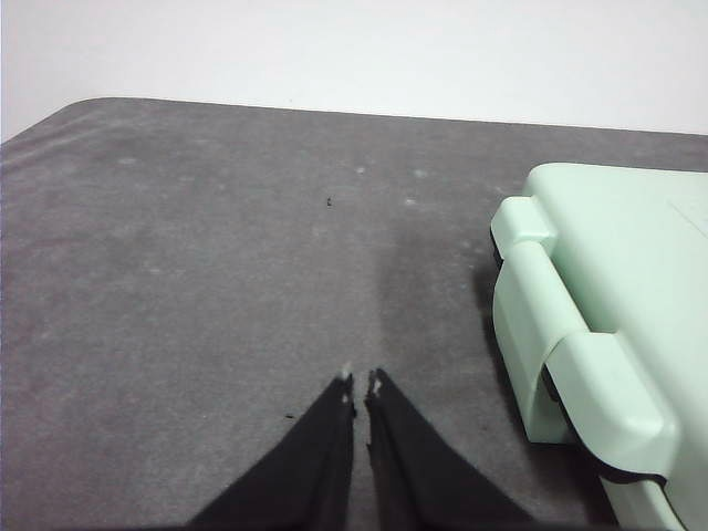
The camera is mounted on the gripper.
Prompt: depth of the point at pixel (603, 311)
I need it in cm. Format: JSON
Response: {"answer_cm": 21.6}

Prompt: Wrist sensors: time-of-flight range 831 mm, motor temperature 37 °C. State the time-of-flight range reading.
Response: 831 mm

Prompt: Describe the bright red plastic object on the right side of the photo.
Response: It's pale green, not red.

Prompt: Find the depth of the spot at pixel (2, 274). I need it in cm. Format: JSON
Response: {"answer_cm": 34.3}

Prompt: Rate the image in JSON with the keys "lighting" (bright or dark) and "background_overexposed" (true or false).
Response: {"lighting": "bright", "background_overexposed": true}

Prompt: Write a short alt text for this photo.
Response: A pale green plastic object with a latch-like part sits at the right of a dark grey surface, with black gripper fingers at the bottom.

